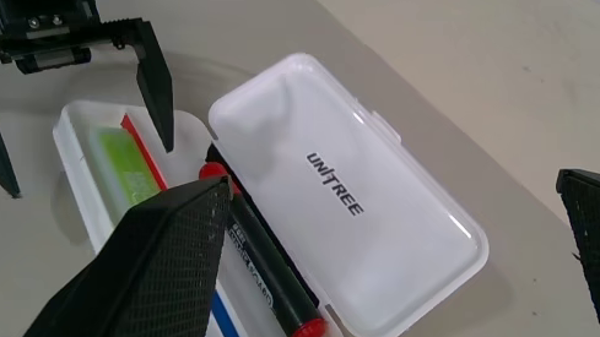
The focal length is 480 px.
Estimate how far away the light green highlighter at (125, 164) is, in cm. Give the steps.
True size ≈ 2.7 cm
Edge pixels: (99, 178), (143, 156)
Apparent size = √((143 − 99)² + (178 − 156)²) = 49 px
Depth = focal length × true size / apparent size = 480 × 2.7 / 49 = 26.4 cm
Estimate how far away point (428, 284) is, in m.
0.23
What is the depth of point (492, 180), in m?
0.38
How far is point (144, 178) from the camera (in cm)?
28.2
